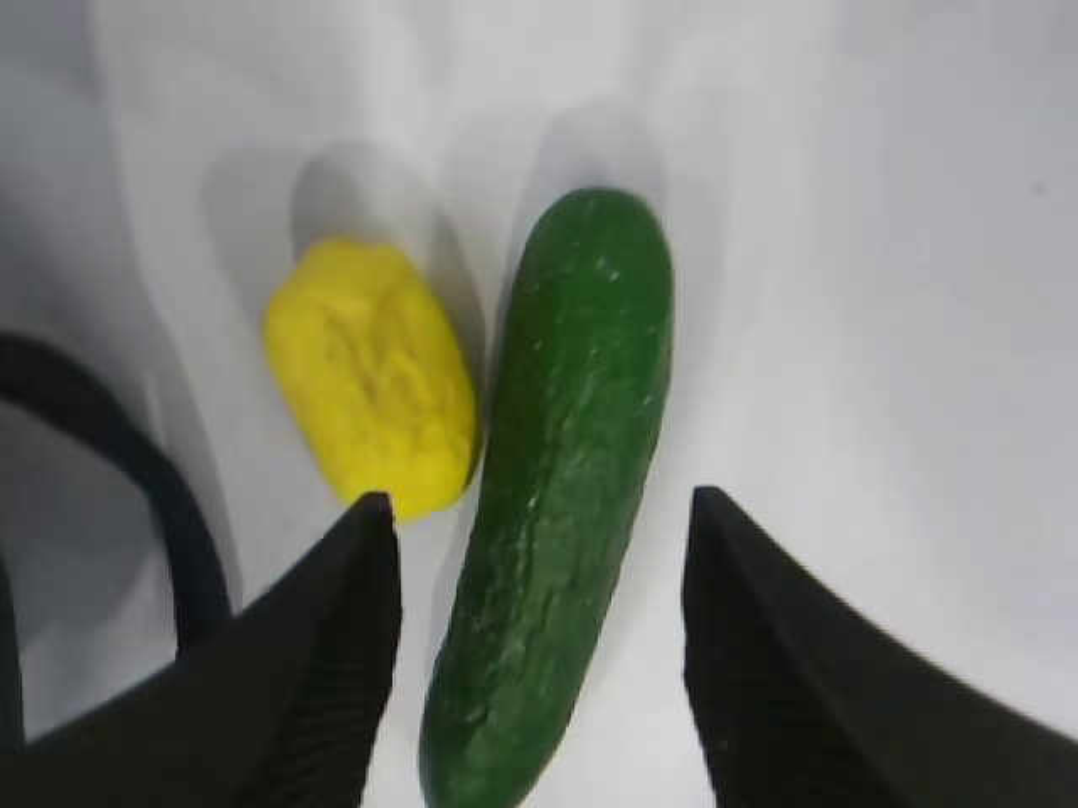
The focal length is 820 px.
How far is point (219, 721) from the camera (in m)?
0.066
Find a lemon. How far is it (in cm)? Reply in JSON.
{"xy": [373, 381], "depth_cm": 18.5}
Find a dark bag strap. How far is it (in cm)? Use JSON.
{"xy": [162, 490], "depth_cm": 24.0}
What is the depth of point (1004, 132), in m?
0.195
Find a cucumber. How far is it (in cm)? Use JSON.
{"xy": [558, 504], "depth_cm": 18.2}
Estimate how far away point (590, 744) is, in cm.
24.6
